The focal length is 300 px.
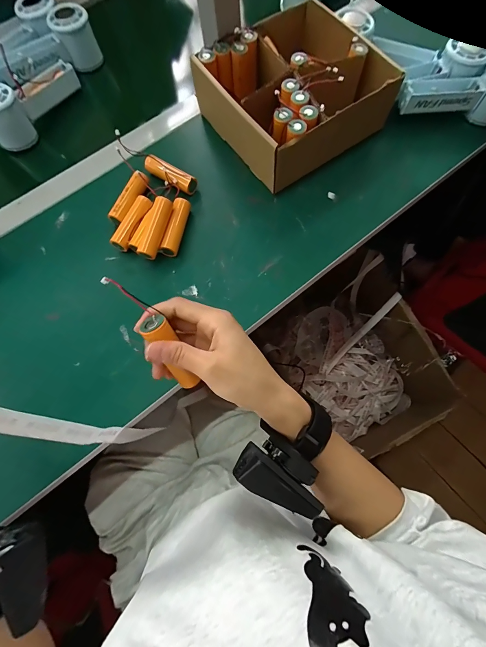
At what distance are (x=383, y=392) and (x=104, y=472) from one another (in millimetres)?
732

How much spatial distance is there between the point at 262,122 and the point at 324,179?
4.18 inches

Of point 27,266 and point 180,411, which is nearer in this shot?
point 27,266

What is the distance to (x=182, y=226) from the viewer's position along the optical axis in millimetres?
379

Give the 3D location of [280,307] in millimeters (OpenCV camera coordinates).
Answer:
(46, -19, 357)

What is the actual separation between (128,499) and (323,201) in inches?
19.52

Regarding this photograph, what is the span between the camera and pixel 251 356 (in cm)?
22.9

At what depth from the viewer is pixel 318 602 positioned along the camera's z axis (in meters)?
0.167

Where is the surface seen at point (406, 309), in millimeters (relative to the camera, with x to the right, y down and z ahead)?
(414, -36, 739)

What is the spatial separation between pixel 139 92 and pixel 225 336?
2.430 feet

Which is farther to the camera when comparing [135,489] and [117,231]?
[135,489]

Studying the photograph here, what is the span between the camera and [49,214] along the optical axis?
0.403 m

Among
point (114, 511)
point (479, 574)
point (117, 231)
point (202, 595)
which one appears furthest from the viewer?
point (114, 511)

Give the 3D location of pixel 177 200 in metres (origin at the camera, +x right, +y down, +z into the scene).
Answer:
(-0.081, -0.153, 0.379)

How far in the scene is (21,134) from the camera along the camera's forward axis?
43.9 cm

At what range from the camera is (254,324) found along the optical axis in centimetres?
34.9

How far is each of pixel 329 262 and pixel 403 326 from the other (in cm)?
51.3

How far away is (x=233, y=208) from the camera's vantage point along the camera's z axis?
1.299ft

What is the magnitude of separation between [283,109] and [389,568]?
1.416 ft

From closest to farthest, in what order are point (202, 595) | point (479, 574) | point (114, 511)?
point (479, 574)
point (202, 595)
point (114, 511)

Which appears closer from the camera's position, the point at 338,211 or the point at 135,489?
the point at 338,211

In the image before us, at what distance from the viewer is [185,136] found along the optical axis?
1.441 ft

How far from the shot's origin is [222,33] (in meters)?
0.378
